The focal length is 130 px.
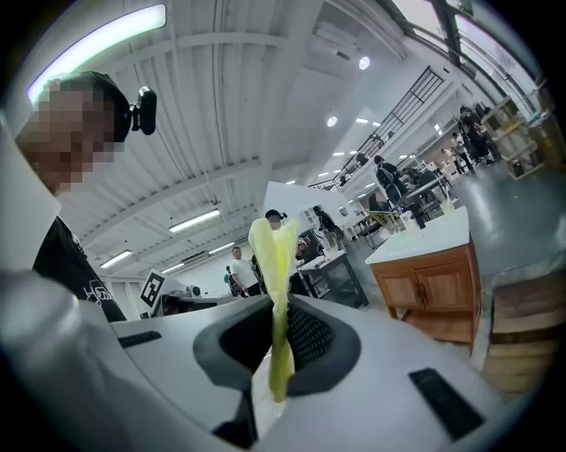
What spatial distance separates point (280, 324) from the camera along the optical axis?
0.286 ft

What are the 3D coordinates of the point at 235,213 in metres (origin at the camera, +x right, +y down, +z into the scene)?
(-1.434, -0.459, 3.947)

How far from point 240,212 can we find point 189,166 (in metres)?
2.306

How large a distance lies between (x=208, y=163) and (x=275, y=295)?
8.127 ft

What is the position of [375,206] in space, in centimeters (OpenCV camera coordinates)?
(168.3, -40.1, 212.9)

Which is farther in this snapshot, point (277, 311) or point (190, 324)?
point (277, 311)

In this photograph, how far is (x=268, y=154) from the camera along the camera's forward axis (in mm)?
2217

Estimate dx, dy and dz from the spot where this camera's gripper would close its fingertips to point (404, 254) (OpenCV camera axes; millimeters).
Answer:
(621, 81, 423)

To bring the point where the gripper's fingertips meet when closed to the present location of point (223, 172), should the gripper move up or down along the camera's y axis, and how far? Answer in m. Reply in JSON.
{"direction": "up", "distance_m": 1.043}

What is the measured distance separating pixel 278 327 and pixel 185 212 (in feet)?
11.458

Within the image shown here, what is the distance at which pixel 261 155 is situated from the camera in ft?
7.584

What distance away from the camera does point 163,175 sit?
1.573 m

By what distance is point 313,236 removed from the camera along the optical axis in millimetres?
3311

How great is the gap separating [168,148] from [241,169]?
1.249m

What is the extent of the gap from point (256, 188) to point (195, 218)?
164.1cm

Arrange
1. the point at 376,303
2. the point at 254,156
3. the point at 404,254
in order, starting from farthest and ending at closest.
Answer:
the point at 254,156 → the point at 376,303 → the point at 404,254

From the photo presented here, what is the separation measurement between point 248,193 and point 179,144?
7.118 ft

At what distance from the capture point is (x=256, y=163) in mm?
2391

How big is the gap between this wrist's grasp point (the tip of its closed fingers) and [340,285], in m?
1.591

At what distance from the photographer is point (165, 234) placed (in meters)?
2.944

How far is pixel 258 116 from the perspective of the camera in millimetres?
1580

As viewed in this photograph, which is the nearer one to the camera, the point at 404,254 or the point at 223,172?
the point at 404,254

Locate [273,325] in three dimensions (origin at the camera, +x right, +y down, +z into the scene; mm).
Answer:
(-7, 73, 87)

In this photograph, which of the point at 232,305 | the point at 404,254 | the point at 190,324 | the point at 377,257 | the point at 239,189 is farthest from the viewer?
the point at 239,189

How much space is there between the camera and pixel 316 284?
2004 millimetres

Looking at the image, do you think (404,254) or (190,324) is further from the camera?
(404,254)

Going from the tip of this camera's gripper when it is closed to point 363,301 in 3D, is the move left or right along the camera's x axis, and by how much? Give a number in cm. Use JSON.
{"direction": "right", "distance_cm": 99.0}
